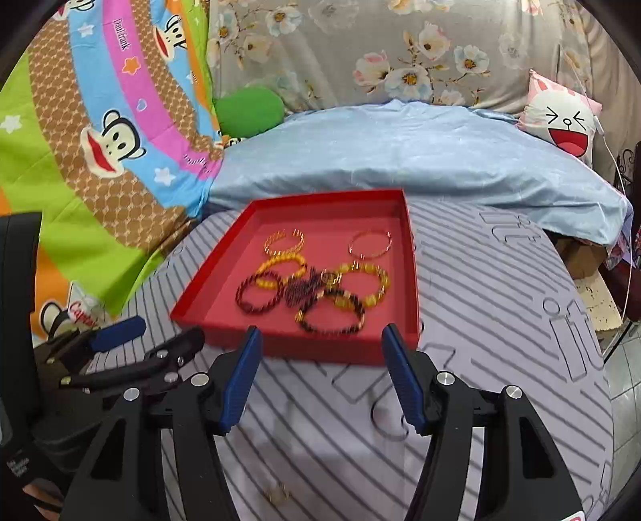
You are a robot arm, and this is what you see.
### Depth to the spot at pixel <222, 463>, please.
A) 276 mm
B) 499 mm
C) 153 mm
C

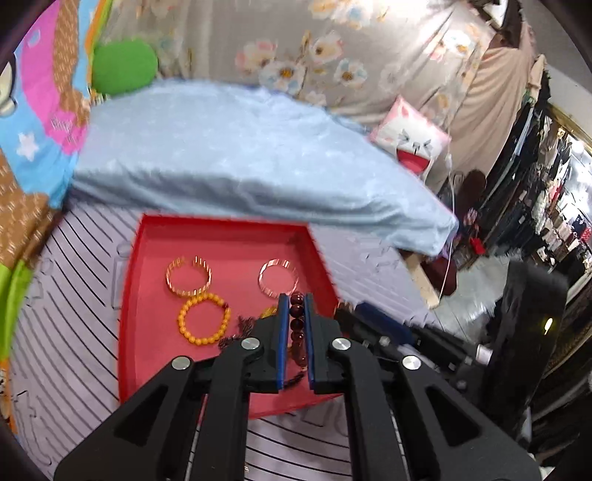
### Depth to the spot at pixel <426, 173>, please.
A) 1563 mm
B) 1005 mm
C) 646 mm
B

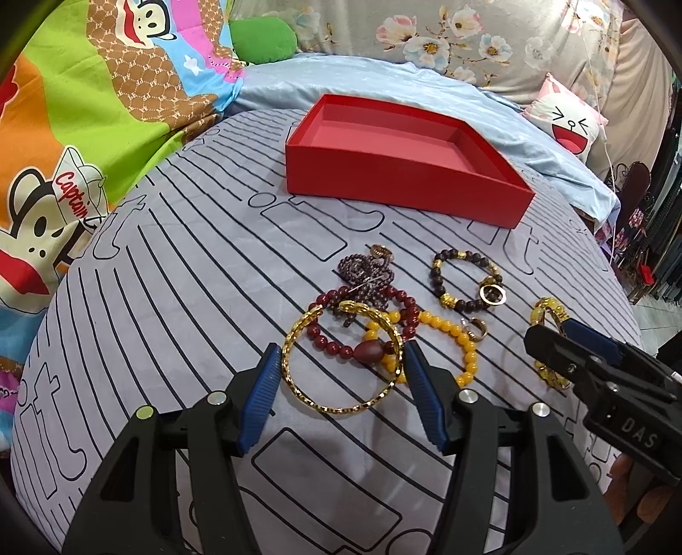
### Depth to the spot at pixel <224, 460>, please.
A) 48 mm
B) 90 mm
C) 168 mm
A

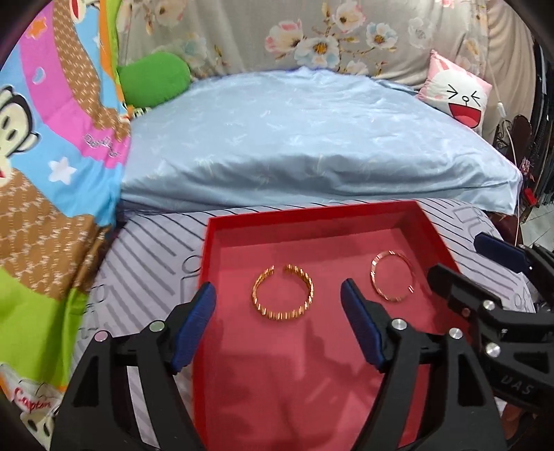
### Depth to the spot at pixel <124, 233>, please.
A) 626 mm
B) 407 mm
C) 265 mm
C

